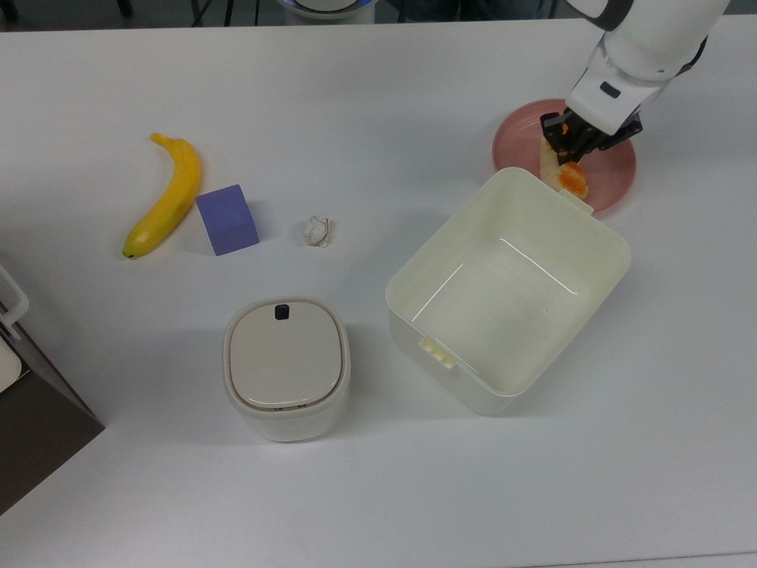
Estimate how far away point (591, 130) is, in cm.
85.4
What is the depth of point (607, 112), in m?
0.733
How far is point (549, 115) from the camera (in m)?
0.865
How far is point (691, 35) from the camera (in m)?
0.663
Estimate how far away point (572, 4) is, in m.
0.711
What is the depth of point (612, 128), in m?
0.736
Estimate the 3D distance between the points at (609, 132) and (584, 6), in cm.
12.9
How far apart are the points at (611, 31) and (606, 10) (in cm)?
3.7
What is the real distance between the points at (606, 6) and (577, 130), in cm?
20.4
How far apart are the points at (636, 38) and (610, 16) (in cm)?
3.3
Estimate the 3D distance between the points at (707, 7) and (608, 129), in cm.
14.9
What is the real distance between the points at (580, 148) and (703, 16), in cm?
29.1
